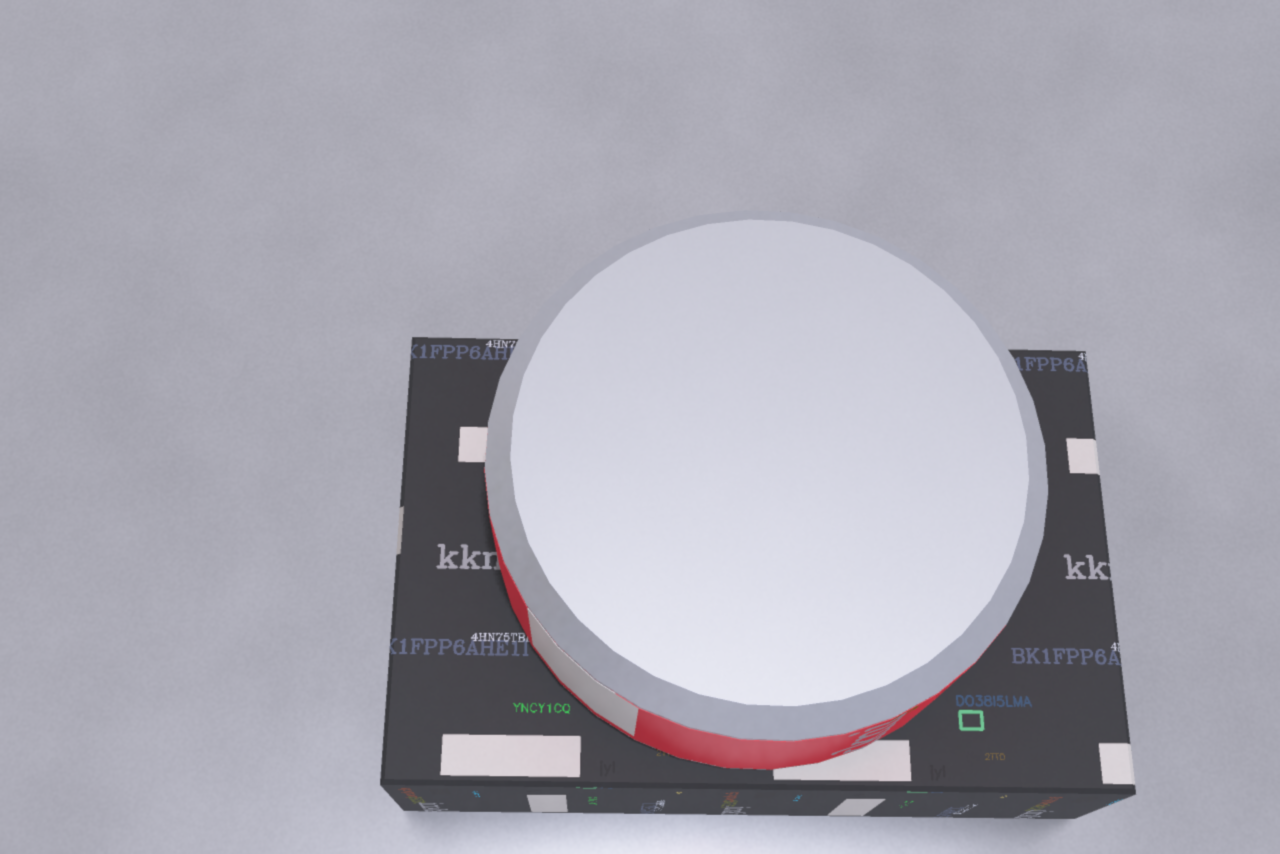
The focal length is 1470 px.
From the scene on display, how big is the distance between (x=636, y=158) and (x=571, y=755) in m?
0.137

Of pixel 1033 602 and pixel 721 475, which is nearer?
pixel 721 475

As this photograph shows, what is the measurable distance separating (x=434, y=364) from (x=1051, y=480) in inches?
4.31

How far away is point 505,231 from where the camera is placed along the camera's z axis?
1.014ft

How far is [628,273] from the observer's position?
0.229 meters

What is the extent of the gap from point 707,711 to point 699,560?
2.1 centimetres

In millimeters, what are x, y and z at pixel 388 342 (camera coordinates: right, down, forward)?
(-51, -17, 299)

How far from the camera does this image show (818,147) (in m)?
0.319

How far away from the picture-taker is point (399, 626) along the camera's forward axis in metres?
0.243

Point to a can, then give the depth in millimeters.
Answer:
(762, 487), 216 millimeters

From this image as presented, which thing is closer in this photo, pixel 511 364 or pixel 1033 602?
pixel 511 364

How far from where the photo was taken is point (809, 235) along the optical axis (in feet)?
0.761

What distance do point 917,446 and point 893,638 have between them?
3.0 cm

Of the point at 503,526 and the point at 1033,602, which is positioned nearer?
the point at 503,526

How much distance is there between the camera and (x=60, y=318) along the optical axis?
29.8 centimetres

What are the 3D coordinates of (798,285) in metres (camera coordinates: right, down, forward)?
(0.025, -0.022, 0.229)

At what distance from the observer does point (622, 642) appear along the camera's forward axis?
0.207 m

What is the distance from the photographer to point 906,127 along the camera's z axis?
12.67 inches
